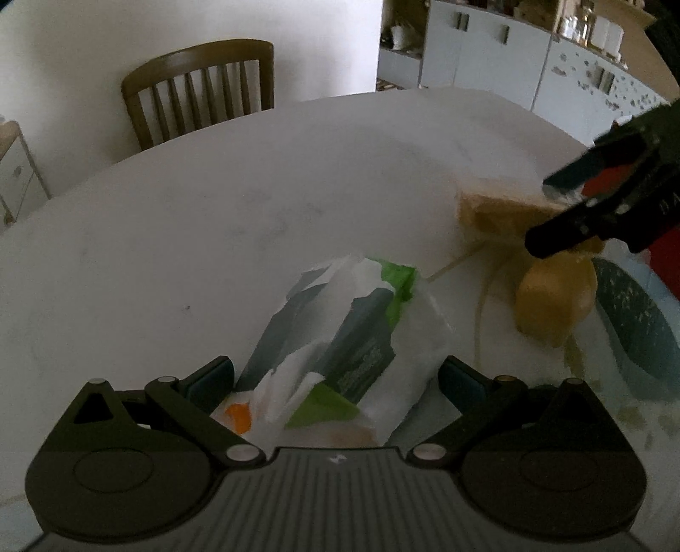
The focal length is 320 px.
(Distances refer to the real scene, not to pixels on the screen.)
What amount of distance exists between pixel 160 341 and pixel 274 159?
192 mm

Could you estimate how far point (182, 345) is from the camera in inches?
6.25

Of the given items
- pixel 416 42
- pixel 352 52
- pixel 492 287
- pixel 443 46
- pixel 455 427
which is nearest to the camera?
pixel 455 427

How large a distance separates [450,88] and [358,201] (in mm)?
413

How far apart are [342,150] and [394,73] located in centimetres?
274.6

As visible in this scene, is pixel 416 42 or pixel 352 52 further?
pixel 416 42

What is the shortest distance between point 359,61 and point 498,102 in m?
0.80

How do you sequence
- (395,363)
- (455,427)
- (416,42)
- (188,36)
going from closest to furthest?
(455,427) < (395,363) < (188,36) < (416,42)

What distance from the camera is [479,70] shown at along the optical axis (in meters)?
1.70

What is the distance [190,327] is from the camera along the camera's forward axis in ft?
0.54

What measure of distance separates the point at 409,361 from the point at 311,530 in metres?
0.10

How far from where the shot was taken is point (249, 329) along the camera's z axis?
0.550 ft

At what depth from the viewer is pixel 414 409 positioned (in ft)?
0.47

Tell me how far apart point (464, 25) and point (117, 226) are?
2.48 meters

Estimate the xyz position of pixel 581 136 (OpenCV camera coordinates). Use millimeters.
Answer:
(1491, -881, 1336)

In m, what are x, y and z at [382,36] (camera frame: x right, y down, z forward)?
(0.430, -2.264, 2.252)

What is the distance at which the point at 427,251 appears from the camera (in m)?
0.21

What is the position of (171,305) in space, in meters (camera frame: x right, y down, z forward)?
(-0.099, 0.014, 0.174)

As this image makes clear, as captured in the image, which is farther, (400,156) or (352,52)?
(352,52)

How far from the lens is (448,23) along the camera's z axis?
1.64m

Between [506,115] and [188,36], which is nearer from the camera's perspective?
[506,115]

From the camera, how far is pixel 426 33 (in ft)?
6.03

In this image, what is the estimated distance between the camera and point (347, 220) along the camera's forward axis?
0.22 meters
